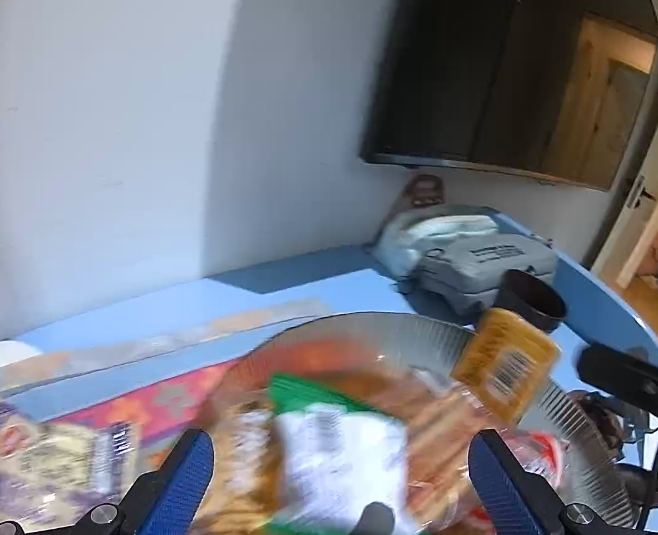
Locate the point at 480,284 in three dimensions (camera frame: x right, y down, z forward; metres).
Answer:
(0.167, 0.015, 0.402)

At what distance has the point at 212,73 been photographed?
29.2 cm

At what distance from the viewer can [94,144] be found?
10.28 inches

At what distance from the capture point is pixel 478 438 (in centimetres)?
9.9

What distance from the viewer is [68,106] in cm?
22.9

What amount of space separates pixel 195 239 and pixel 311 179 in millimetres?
146

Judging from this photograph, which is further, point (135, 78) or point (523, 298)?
point (523, 298)

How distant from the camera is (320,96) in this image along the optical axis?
37.2 cm

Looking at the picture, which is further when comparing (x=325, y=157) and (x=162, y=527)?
(x=325, y=157)

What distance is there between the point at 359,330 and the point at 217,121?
224mm

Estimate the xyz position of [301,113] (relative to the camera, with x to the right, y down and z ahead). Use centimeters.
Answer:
(-2.8, -15.8, 37.1)

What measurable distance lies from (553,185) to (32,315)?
1.02 meters

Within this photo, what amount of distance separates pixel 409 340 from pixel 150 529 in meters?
0.25

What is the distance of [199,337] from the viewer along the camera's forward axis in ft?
1.07

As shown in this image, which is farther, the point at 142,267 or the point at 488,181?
the point at 488,181

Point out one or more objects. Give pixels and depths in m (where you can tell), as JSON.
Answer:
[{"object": "glass bowl", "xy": [574, 416]}, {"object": "green-and-white packet", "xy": [343, 463], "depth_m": 0.146}]

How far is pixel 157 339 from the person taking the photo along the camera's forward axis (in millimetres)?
310

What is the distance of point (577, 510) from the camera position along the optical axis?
0.06m
